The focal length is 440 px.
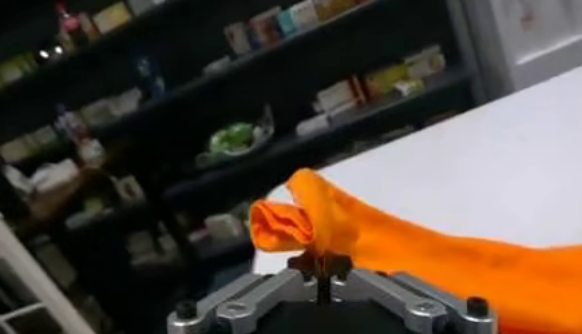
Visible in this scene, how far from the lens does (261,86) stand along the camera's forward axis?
192.3 cm

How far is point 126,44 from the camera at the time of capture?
188.9 cm

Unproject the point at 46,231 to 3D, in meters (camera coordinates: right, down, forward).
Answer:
(-0.714, 0.189, 1.289)

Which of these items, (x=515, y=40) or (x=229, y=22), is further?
(x=229, y=22)

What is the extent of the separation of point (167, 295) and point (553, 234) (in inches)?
76.04

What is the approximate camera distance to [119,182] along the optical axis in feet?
6.809

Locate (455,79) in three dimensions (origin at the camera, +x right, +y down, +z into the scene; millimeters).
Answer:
(601, -320, 1584)

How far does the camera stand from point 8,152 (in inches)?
83.34

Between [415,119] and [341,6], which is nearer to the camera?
[341,6]

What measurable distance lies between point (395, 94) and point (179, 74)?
0.939 m

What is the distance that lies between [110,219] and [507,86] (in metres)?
1.734

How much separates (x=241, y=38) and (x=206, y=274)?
1047 millimetres

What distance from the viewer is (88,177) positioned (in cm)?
142.6

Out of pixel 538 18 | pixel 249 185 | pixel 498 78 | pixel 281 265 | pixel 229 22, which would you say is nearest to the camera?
pixel 281 265

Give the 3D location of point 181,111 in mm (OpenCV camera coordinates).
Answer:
(-496, -252, 1992)

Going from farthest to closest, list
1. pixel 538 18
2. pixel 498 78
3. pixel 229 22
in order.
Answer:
1. pixel 229 22
2. pixel 498 78
3. pixel 538 18

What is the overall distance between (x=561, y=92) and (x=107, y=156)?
1464mm

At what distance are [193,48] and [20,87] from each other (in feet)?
2.732

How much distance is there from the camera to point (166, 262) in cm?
207.3

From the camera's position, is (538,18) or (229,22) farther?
(229,22)

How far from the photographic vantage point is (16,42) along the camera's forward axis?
1.930 meters

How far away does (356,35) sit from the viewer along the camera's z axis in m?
1.811

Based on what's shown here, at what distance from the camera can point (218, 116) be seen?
1.994 meters
